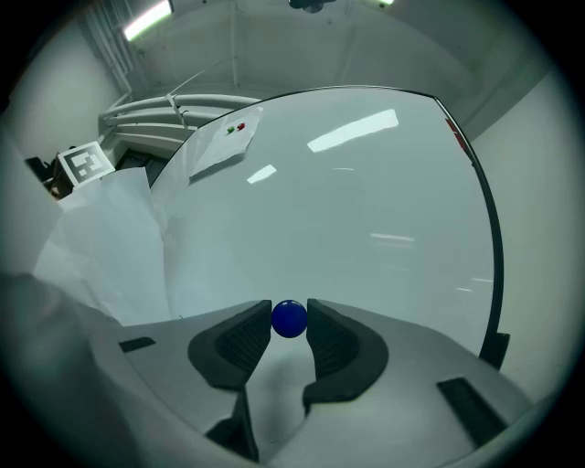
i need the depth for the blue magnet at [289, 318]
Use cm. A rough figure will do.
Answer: 9 cm
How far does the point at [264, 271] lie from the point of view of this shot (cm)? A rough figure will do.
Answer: 15 cm
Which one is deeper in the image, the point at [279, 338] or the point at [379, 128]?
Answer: the point at [379, 128]
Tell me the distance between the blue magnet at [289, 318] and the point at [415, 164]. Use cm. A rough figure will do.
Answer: 24 cm
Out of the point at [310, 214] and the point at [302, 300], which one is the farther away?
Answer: the point at [310, 214]
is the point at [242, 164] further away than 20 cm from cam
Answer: yep
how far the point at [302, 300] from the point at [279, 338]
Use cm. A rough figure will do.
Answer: 5 cm
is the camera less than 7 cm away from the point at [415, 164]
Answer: nope
